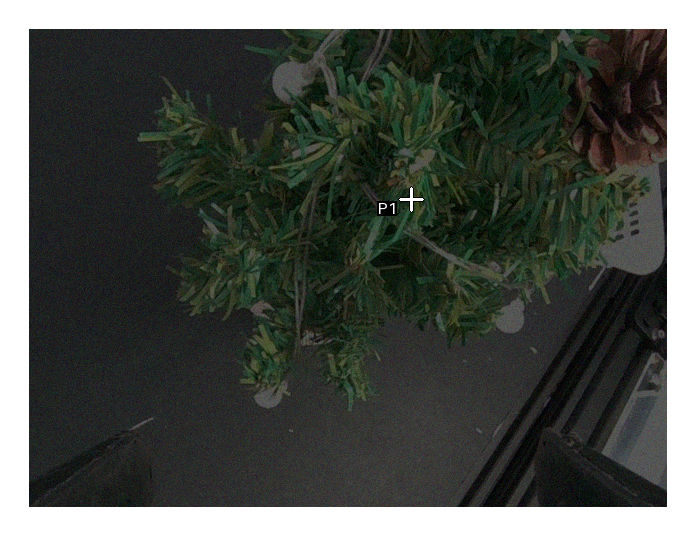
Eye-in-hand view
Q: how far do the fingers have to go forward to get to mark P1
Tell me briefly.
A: Estimated 5.9 centimetres.
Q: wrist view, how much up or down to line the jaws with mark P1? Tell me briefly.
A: A correction of 4.2 centimetres up.
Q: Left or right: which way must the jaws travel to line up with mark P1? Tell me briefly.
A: Right!
